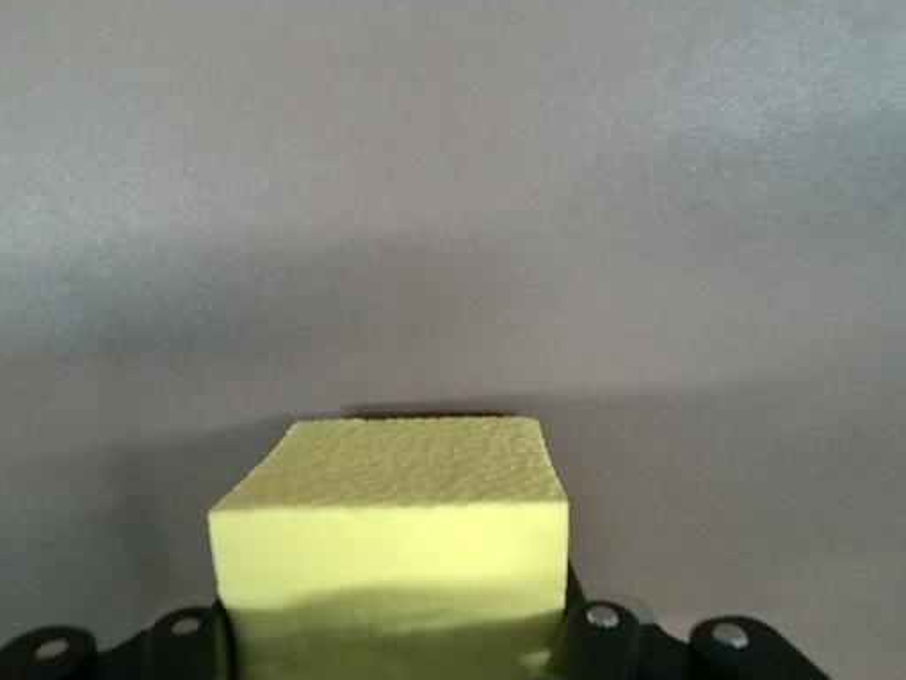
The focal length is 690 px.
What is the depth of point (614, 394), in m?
0.181
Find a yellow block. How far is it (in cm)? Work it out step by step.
Location: (392, 552)
Opposite edges: (216, 569), (565, 569)
Size in the image = 565 - 216 = 349 px
Actual size: about 5.6 cm
Depth = focal length * actual size / size in the image = 690 * 5.6 / 349 = 11.1 cm
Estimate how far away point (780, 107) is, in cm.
16.9
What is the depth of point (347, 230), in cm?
17.9
